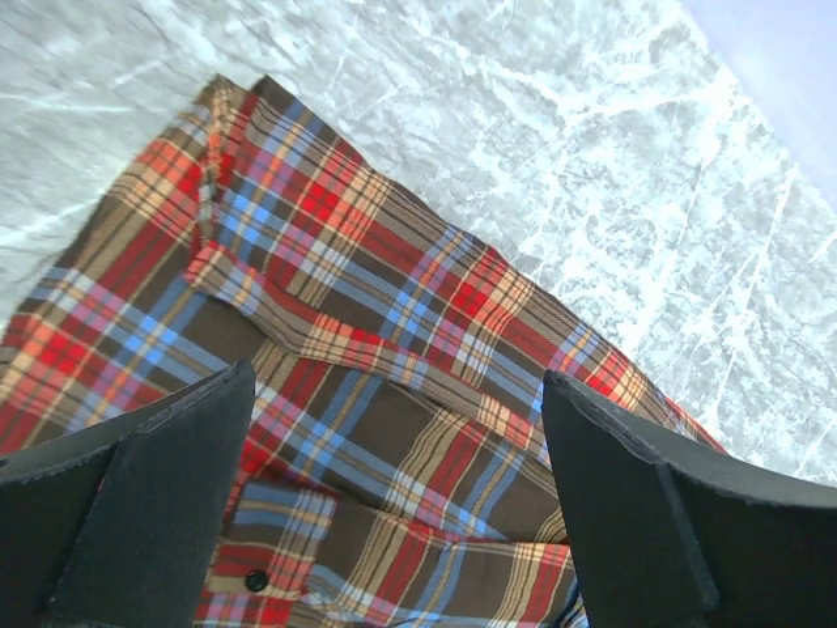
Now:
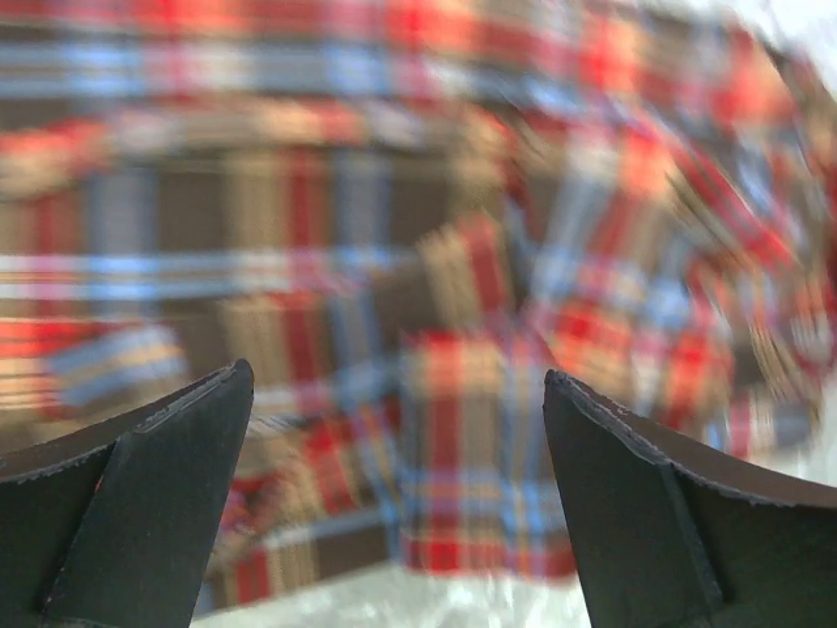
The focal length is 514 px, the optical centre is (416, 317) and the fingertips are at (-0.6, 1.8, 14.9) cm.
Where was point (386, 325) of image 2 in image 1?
[459, 586]
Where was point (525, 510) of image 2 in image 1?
out of view
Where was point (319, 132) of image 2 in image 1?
[504, 427]
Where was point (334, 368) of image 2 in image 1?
[412, 606]
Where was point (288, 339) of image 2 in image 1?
[397, 558]
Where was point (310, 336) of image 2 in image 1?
[411, 565]
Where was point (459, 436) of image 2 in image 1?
out of view
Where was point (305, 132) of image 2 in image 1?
[496, 422]
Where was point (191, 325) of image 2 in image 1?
[348, 509]
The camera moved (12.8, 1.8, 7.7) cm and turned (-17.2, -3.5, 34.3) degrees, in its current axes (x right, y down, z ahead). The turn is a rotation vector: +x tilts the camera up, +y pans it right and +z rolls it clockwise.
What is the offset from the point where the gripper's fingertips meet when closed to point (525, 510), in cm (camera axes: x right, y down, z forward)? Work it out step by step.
In image 1: out of view, so can't triangulate
Depth by eye ≈ 26.7 cm
Right of the camera = (x - centre x) * depth / focal length = (525 - 416) * 26.7 / 514 = 5.7 cm
Down from the camera = (y - centre y) * depth / focal length = (510 - 317) * 26.7 / 514 = 10.0 cm
From the fingertips = (right, down, depth) - fingertips = (5.7, 10.0, 26.7) - (-0.6, 1.8, 14.9) = (6.3, 8.2, 11.8) cm
If I closed now, would that point be between the fingertips? no
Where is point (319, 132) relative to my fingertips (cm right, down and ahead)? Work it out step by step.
In image 1: (504, 427)
Lens distortion: small
Without the rotation = (504, 427) rotated by (17.2, 3.5, -34.3) degrees = (537, 202)
Parallax in x = 537 - 319 = 218 px
Pixels from centre = 537 - 416 = 121 px
Depth = (focal length * move right - pixels from centre * move ahead) / parallax = (514 * 12.8 - 121 * 7.7) / 218 = (6579.2 - 931.7) / 218 = 5647.5 / 218 = 25.9 cm
Right of the camera = (x - centre x) * depth / focal length = (319 - 416) * 25.9 / 514 = -4.9 cm
Down from the camera = (y - centre y) * depth / focal length = (132 - 317) * 25.9 / 514 = -9.3 cm
From the fingertips = (right, down, depth) - fingertips = (-4.9, -9.3, 25.9) - (-0.6, 1.8, 14.9) = (-4.3, -11.1, 11.0) cm
If I closed now, would that point be between the fingertips? no
